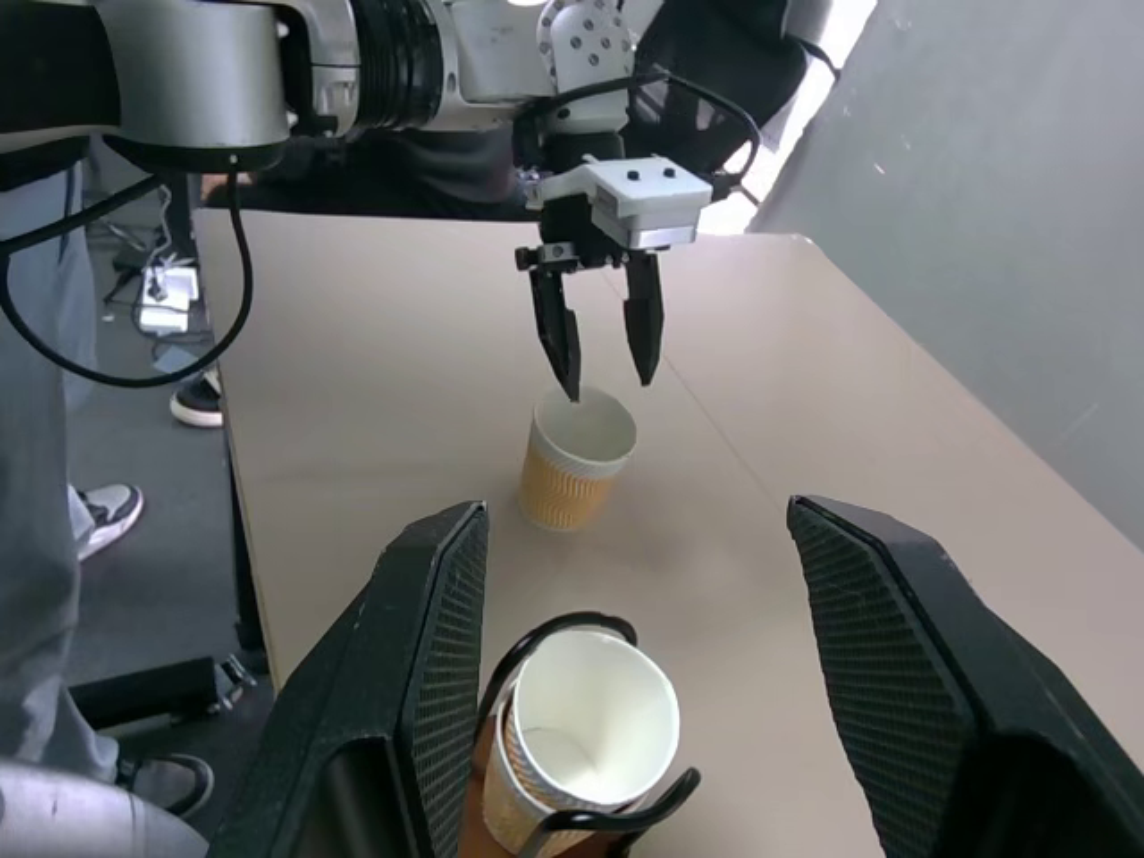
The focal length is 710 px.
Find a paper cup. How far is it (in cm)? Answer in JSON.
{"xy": [581, 442], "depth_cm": 46.6}
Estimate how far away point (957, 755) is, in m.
0.062
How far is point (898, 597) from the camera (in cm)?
7.3
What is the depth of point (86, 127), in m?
0.268
